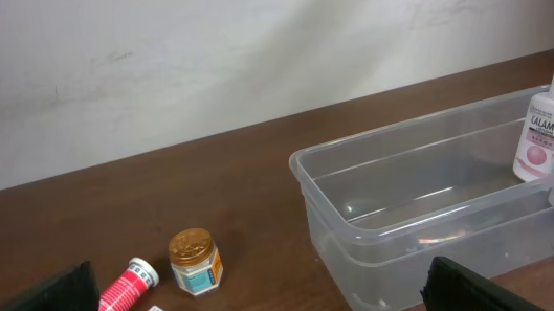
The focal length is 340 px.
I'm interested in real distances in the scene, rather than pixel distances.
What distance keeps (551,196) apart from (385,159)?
13.4cm

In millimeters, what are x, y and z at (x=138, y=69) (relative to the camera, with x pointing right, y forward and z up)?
(-227, 549, 141)

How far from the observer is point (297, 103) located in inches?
26.16

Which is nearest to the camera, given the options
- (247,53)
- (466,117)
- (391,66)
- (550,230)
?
(550,230)

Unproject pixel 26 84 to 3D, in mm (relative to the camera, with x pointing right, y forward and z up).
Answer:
(-387, 507, 110)

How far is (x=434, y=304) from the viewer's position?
9.2cm

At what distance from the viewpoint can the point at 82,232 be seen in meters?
0.42

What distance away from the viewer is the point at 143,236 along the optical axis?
1.308ft

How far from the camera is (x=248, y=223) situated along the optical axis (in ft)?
1.30

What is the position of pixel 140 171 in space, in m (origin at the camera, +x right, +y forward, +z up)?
(-0.223, 0.547, -0.026)

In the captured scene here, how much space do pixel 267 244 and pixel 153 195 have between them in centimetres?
20.5

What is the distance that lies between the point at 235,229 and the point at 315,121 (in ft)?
0.98

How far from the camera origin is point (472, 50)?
0.74 metres

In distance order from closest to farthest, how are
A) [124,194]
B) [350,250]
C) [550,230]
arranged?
[350,250]
[550,230]
[124,194]

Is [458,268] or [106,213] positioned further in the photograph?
[106,213]

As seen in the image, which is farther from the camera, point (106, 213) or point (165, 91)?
point (165, 91)

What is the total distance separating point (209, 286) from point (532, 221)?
269mm

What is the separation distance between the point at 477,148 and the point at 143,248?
38.8 centimetres

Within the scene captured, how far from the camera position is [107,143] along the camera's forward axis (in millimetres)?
582

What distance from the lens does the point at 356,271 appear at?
0.24 metres

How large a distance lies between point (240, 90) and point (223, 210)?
0.27m

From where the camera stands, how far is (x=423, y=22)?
679mm

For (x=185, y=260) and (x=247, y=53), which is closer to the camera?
(x=185, y=260)
